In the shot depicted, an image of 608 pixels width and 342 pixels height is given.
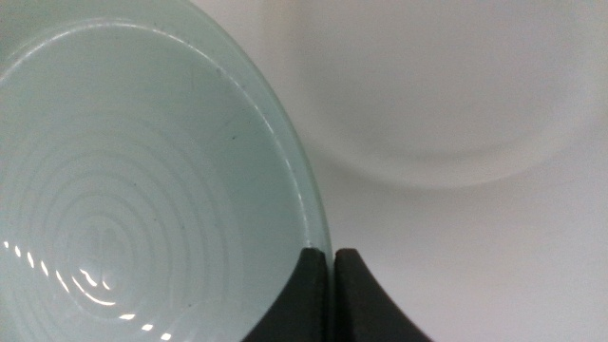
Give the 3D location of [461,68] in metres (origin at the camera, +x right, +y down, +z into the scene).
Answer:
(0.090, -0.057, 0.237)

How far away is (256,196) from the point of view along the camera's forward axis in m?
0.14

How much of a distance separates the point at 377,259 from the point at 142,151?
14.1 centimetres

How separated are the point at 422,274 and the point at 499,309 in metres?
0.04

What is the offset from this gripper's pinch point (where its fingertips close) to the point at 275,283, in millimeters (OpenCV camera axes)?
(-14, 3, 17)

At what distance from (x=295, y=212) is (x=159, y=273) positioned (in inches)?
4.29

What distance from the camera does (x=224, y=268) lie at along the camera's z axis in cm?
14.0

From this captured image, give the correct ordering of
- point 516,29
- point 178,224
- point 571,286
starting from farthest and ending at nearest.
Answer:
point 516,29 > point 571,286 > point 178,224

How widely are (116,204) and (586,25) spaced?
245 mm

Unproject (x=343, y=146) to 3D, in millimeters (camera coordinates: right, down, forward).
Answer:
(26, -15, 245)

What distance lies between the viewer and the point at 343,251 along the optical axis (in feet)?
0.39

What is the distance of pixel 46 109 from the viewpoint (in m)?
0.16

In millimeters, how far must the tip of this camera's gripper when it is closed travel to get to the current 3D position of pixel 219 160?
53

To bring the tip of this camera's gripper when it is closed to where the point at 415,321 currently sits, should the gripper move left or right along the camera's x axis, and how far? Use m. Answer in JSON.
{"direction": "right", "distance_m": 0.054}

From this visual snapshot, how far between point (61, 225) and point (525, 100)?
8.84 inches

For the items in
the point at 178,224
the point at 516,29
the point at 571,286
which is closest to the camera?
the point at 178,224

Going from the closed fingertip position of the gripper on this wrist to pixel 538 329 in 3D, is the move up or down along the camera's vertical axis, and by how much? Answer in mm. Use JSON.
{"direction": "down", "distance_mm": 45}

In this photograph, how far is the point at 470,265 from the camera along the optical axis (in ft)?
0.73

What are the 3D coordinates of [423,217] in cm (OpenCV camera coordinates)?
(6.8, 2.4, 23.2)

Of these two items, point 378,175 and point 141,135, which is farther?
point 378,175

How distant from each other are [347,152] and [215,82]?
0.394 ft

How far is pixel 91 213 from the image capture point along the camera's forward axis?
0.15m

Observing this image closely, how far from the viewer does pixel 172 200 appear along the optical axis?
0.14 metres

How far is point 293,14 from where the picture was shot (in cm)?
26.6

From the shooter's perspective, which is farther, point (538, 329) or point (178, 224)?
point (538, 329)

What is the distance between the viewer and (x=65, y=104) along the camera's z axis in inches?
6.06
